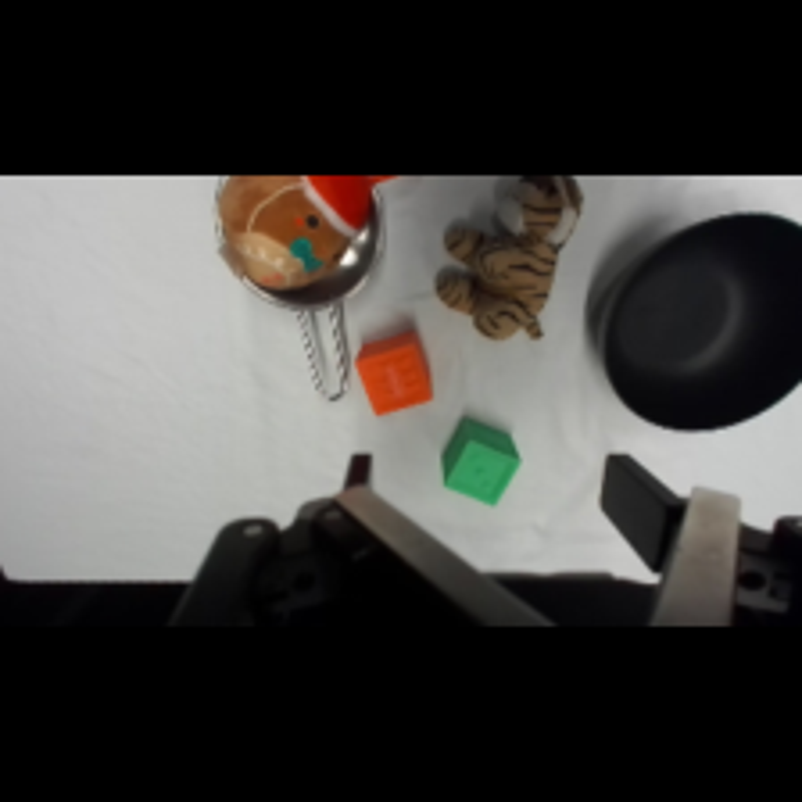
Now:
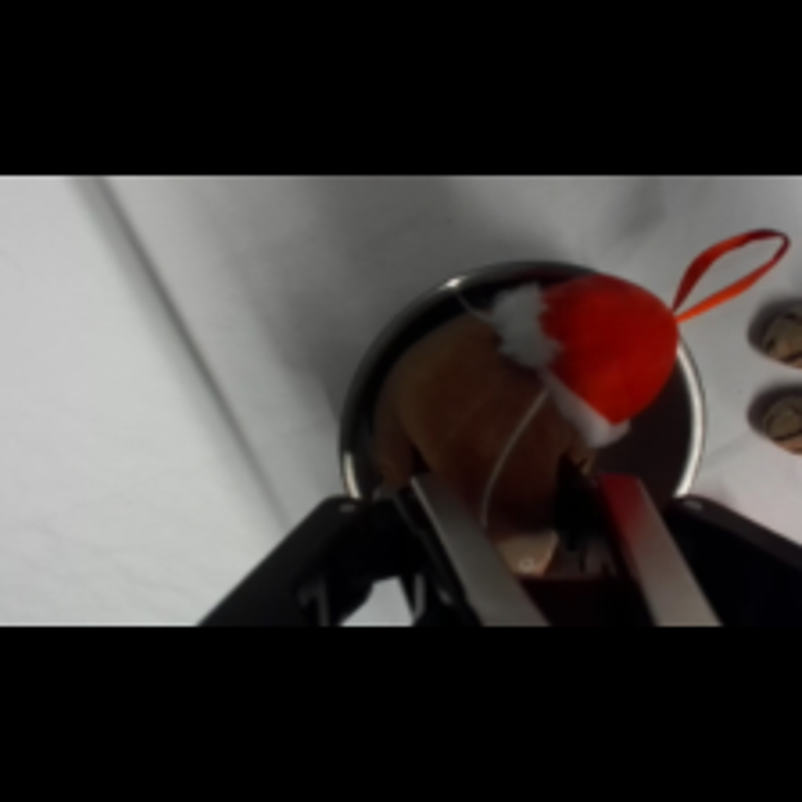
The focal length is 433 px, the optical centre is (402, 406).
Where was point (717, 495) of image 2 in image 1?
[409, 317]
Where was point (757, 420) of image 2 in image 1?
[436, 285]
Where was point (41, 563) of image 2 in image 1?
[35, 216]
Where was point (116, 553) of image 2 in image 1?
[82, 227]
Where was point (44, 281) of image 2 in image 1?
out of view
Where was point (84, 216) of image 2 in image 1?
out of view
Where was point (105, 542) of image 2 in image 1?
[78, 218]
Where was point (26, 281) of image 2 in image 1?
out of view
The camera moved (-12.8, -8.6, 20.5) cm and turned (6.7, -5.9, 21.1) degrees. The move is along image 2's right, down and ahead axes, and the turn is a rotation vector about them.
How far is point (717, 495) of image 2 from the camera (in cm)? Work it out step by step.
Match in image 1: (409, 317)
Lens distortion: small
Without the rotation = (409, 317) rotated by (-6.7, 5.9, -21.1) degrees = (429, 363)
Shift in x = 429 - 717 = -288 px
Pixels from centre = 429 - 402 = 27 px
Depth = (focal length · move right - pixels from centre · move ahead) / shift = (433 · (-12.8) - 27 · 20.5) / (-288) = (-5542.4 - 553.5) / (-288) = -6095.9 / (-288) = 21.2 cm
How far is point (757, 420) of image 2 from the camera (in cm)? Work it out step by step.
Match in image 1: (436, 285)
Lens distortion: small
Without the rotation = (436, 285) rotated by (-6.7, 5.9, -21.1) degrees = (443, 324)
Shift in x = 443 - 757 = -314 px
Pixels from centre = 443 - 402 = 41 px
Depth = (focal length · move right - pixels from centre · move ahead) / shift = (433 · (-12.8) - 41 · 20.5) / (-314) = (-5542.4 - 840.5) / (-314) = -6382.9 / (-314) = 20.3 cm
